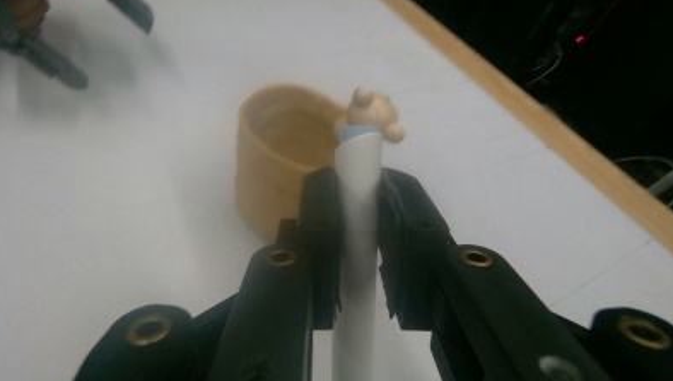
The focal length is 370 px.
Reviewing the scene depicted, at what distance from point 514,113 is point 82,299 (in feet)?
1.51

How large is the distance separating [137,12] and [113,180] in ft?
0.47

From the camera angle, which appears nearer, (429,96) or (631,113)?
(429,96)

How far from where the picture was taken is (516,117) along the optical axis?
44.5 cm

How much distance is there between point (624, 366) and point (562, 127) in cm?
48.5

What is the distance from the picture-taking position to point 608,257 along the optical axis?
304mm

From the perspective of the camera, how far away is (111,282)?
0.20 metres

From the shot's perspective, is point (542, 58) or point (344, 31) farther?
point (542, 58)

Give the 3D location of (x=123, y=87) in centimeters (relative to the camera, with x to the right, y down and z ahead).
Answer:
(-17.9, -8.6, 30.7)

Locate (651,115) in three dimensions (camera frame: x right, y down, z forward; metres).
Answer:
(1.139, -0.272, 1.362)

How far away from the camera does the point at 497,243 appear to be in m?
0.29

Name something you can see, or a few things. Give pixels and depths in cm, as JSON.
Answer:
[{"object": "tan figure cap", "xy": [371, 113], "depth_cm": 19.0}]

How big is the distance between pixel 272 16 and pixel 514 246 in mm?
368

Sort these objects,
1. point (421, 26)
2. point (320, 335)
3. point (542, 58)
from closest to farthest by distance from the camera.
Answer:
1. point (320, 335)
2. point (421, 26)
3. point (542, 58)

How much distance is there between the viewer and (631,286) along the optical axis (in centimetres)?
28.8

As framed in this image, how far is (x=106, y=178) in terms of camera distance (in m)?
0.24

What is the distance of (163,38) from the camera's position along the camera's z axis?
0.36 metres

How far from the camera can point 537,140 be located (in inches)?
15.51
